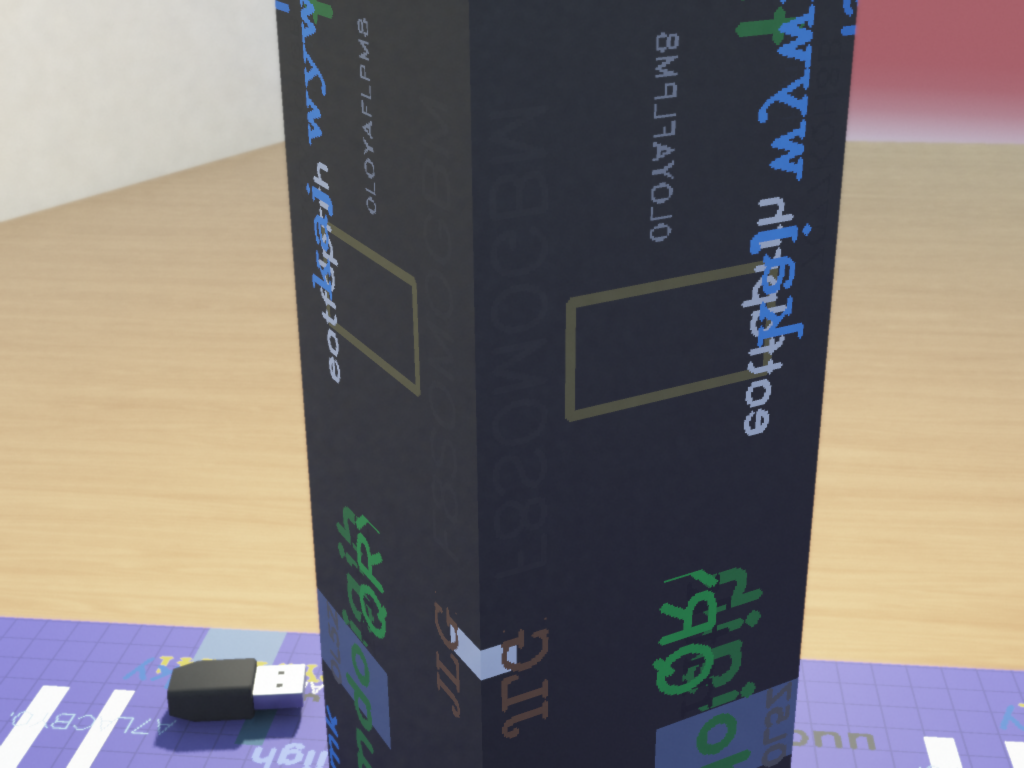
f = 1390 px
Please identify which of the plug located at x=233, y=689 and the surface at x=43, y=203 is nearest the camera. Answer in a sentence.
The closer one is the plug located at x=233, y=689.
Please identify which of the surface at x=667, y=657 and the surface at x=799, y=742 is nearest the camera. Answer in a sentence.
The closer one is the surface at x=667, y=657.
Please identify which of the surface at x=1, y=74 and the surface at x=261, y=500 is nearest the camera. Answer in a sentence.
The closer one is the surface at x=261, y=500.
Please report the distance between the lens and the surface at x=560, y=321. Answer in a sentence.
The depth is 198 millimetres.
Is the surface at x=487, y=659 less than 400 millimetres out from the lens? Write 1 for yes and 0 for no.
1
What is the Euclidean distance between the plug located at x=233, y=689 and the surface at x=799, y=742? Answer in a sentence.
I get 135 millimetres.
